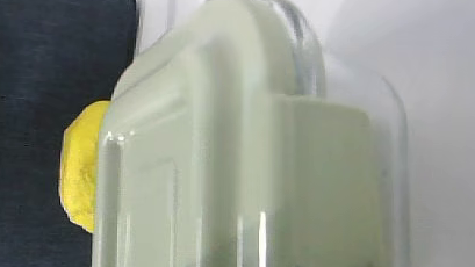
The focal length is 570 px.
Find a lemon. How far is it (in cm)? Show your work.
Location: (83, 167)
Edge pixels: (74, 222), (88, 106)
Size in the image = √((88 − 74)² + (222 − 106)²) = 117 px
Actual size ≈ 5.9 cm
Distance from the camera = focal length × actual size ÷ size in the image = 570 × 5.9 ÷ 117 = 28.7 cm
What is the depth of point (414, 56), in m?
0.161
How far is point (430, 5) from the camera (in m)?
0.158
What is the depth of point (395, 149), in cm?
16.5
